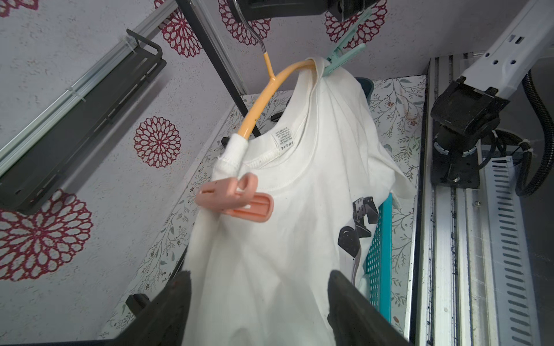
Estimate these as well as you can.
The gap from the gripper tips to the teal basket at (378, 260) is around 11.6 in.
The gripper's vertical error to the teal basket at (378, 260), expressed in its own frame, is 6.7 in down.
